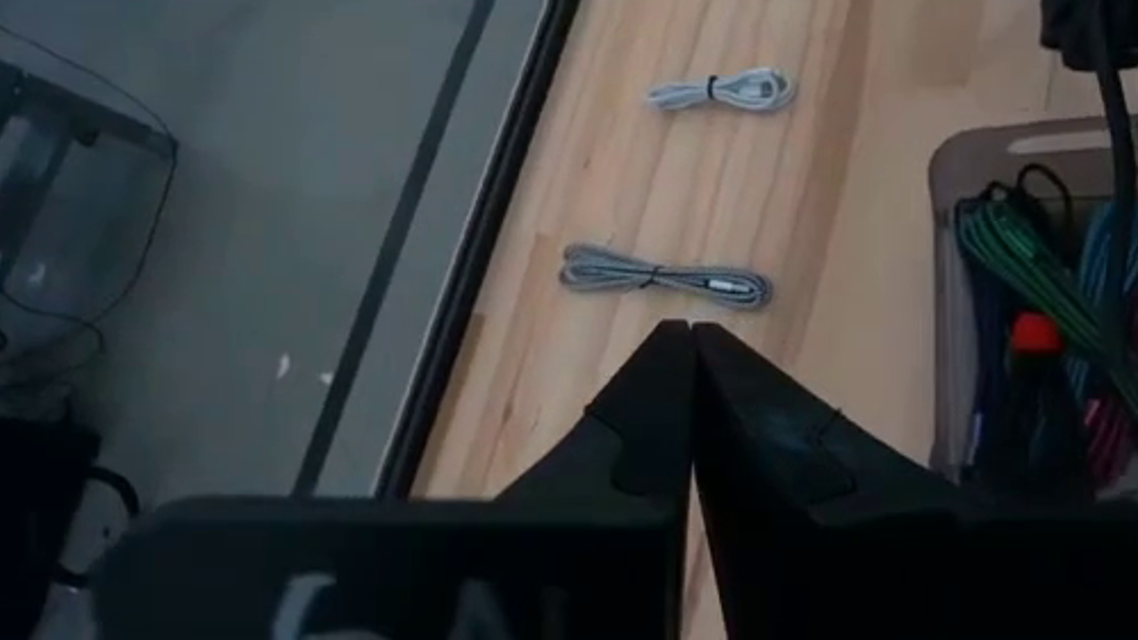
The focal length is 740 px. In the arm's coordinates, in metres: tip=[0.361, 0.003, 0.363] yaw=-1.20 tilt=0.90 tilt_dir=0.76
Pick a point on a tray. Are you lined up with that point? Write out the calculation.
Tray: at (972, 279)
Spot straight below the gripper: (937, 538)
Gap right in the picture: about 0.045 m
Gap up in the picture: about 0.132 m
Picture right, in the arm's axes = (cos(yaw), sin(yaw)) = (cos(-1.20), sin(-1.20)) = (0.362, -0.932)
Picture up, in the arm's axes = (-sin(yaw), cos(yaw)) = (0.932, 0.362)
Move = gap right * picture right + gap up * picture up = 0.045 * (0.362, -0.932) + 0.132 * (0.932, 0.362) = (0.139, 0.006) m
New position = tip + move = (0.361, 0.003) + (0.139, 0.006) = (0.500, 0.009) m
Distance to move = sqrt(0.139^2 + 0.006^2) = 0.139 m
Lined up (within 0.02 m)? 0.139 >= 0.02, so no
